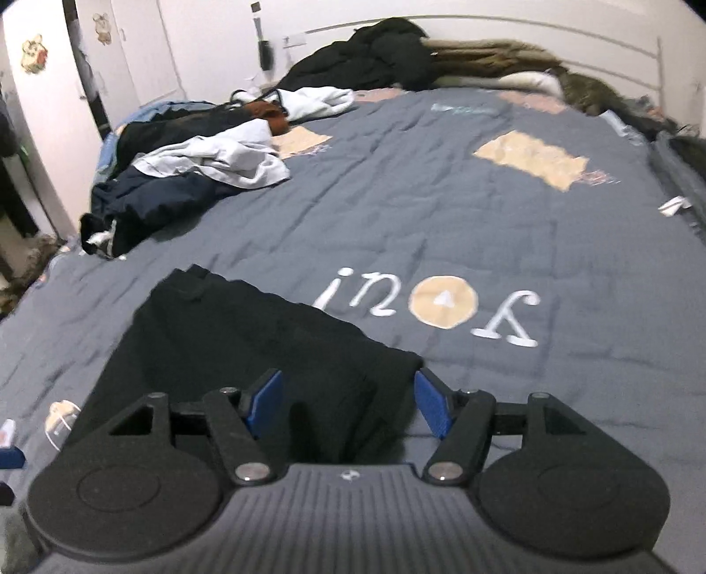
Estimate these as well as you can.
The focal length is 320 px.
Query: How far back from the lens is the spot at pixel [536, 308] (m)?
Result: 0.247 meters
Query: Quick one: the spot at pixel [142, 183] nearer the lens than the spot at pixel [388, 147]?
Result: yes
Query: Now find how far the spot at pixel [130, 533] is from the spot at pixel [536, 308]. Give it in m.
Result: 0.290 meters
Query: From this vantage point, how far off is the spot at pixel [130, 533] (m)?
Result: 0.033 meters
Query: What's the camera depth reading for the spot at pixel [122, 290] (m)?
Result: 0.358 meters
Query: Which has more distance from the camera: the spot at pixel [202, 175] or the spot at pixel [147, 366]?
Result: the spot at pixel [202, 175]
